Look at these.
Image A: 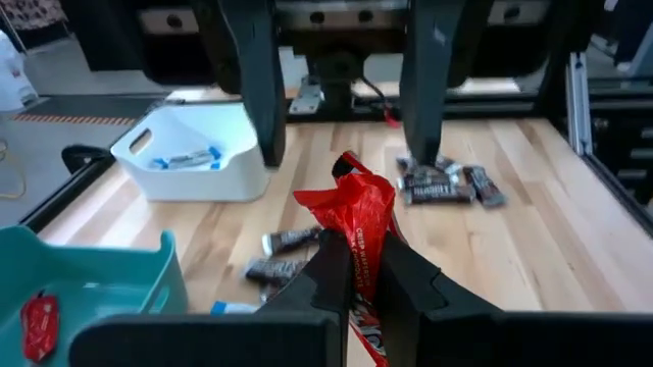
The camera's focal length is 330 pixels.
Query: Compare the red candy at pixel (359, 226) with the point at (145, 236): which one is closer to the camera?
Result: red candy at pixel (359, 226)
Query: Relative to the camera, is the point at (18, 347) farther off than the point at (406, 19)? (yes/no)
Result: Yes.
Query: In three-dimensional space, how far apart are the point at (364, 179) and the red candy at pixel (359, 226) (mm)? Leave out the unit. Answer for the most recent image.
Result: 14
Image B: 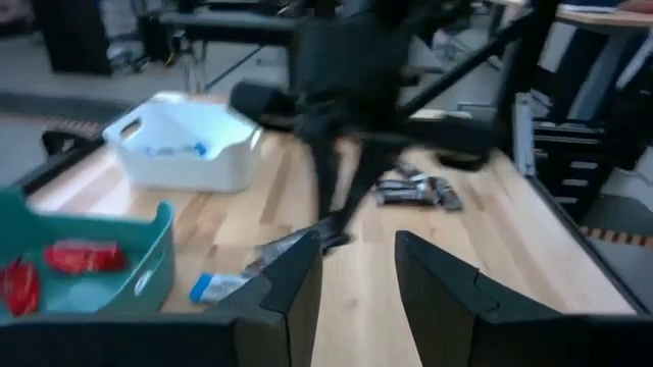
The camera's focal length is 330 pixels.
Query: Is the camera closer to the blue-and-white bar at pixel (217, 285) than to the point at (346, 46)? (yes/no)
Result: No.
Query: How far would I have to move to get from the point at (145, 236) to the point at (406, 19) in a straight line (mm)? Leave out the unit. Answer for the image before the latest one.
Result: 397
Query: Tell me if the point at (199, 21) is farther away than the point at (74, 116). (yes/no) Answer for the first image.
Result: No.
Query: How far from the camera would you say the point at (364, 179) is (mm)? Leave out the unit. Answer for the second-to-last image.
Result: 95
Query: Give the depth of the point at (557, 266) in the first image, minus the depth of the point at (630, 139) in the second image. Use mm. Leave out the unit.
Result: -297
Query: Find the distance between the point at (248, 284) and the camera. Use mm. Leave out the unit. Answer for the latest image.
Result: 69
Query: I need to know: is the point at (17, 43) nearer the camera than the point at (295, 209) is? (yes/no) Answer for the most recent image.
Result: No.
